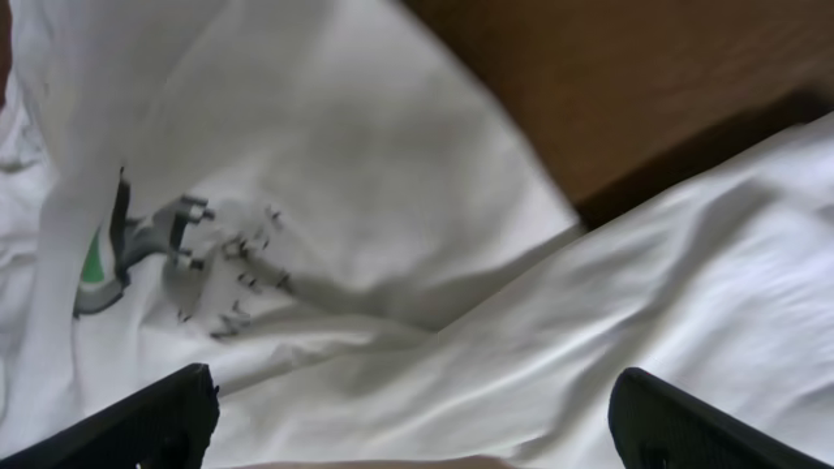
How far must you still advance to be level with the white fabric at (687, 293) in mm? 58 mm
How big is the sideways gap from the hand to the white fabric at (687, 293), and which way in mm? right: 99 mm
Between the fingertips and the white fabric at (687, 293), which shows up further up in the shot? the white fabric at (687, 293)
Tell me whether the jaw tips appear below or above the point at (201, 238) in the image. below
